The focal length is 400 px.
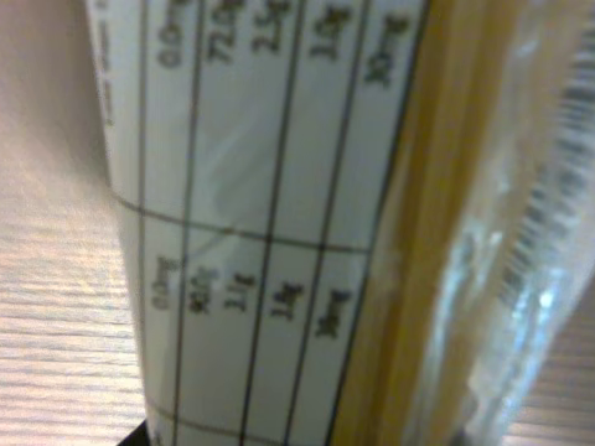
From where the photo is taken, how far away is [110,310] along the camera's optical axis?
132 mm

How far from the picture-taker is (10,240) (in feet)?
0.40

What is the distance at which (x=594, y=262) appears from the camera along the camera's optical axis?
132 mm

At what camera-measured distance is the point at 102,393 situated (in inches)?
5.60

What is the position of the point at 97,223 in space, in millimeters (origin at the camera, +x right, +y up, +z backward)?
(-63, 0, -122)

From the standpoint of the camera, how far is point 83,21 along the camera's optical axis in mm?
102

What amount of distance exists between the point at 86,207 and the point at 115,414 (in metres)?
0.08

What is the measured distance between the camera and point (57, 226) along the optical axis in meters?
0.12

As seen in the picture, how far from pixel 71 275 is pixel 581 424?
7.47 inches

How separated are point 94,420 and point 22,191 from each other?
0.09m

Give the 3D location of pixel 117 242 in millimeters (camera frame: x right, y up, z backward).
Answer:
(-57, -6, -123)

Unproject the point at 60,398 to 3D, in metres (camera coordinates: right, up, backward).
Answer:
(-0.089, -0.065, -0.142)

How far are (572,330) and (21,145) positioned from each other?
0.18 meters

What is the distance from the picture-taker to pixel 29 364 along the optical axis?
13.7 cm

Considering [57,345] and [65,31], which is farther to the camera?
[57,345]

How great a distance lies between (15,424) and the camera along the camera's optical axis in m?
0.15

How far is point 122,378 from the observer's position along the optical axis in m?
0.14

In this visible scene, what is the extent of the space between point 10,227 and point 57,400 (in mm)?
69

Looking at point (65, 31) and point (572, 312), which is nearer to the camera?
point (65, 31)

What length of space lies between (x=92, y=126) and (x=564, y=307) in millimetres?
159
